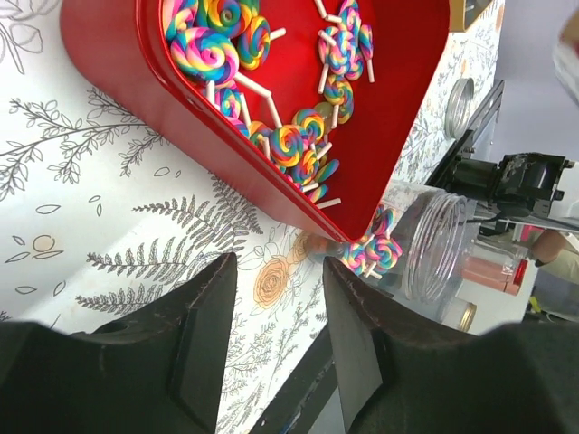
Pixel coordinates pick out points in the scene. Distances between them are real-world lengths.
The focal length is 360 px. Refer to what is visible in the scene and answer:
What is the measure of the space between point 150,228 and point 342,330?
11.2cm

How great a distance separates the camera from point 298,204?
0.579ft

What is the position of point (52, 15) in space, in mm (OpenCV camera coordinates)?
(-80, -72, 123)

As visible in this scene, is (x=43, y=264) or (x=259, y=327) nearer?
(x=43, y=264)

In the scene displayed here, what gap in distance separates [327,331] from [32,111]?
31.9 centimetres

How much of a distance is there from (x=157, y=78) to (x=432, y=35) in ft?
0.748

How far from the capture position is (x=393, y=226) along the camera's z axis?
0.859 feet

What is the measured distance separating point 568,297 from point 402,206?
3.024 m

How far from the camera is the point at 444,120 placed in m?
0.492

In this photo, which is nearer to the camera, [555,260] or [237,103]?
[237,103]

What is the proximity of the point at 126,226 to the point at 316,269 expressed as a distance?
18.7cm

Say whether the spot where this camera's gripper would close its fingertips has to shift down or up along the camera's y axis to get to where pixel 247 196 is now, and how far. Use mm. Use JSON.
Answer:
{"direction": "up", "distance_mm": 32}

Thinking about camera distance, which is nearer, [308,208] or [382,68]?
[308,208]

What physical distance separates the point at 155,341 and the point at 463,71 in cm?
57.0

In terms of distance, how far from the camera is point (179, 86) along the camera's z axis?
106 millimetres

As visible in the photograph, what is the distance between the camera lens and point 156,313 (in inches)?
3.33

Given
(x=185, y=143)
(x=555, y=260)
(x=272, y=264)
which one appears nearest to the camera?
(x=185, y=143)

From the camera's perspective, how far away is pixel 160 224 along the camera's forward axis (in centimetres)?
17.9

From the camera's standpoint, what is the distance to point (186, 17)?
0.137 meters

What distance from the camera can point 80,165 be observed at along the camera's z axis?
14.2cm

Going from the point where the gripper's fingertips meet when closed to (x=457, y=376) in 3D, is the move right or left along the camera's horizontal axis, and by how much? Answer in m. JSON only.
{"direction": "right", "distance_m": 0.023}

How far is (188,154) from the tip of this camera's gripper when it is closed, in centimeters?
7.4

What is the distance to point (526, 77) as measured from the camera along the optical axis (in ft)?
2.197

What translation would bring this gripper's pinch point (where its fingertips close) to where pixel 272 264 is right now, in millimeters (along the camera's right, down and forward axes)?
(-6, 15, 114)

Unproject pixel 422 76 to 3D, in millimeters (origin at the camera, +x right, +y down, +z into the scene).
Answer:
(101, -104, 254)

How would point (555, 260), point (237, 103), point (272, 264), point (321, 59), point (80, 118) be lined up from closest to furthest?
1. point (80, 118)
2. point (237, 103)
3. point (321, 59)
4. point (272, 264)
5. point (555, 260)

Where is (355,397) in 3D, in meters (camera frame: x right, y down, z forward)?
(0.018, 0.044, 0.088)
